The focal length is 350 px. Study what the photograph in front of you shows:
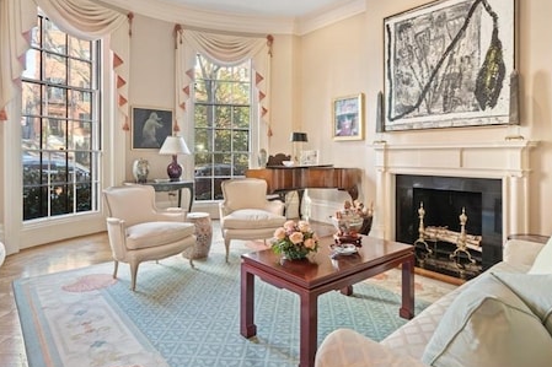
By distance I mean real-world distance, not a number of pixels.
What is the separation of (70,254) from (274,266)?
10.2 feet

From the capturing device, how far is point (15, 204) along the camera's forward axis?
4.27 metres

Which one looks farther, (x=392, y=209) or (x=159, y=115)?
(x=159, y=115)

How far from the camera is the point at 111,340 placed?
2.46m

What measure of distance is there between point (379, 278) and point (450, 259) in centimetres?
95

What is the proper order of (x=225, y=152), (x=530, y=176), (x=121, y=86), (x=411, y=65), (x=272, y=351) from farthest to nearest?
(x=225, y=152) → (x=121, y=86) → (x=411, y=65) → (x=530, y=176) → (x=272, y=351)

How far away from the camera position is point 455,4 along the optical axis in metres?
3.59

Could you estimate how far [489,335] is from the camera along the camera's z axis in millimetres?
967

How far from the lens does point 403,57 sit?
4102 millimetres

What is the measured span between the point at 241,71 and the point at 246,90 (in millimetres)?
343

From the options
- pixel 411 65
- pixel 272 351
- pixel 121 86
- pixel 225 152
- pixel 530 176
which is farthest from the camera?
pixel 225 152

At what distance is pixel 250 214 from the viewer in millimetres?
4128

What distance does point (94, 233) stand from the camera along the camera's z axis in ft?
17.2

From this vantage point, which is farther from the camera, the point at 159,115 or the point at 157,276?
the point at 159,115

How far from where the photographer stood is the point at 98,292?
127 inches

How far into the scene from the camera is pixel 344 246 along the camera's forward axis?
2.70 metres

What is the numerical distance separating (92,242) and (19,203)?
975 mm

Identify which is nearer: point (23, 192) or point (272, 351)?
point (272, 351)

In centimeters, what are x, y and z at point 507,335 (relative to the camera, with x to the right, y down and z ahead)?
(60, 39, 95)

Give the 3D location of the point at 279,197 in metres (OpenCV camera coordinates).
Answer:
(0.07, 0.21, 6.02)

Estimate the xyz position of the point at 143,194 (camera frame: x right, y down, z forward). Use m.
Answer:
(-1.41, 0.11, 3.84)

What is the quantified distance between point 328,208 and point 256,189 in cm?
173

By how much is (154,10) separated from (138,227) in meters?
3.66
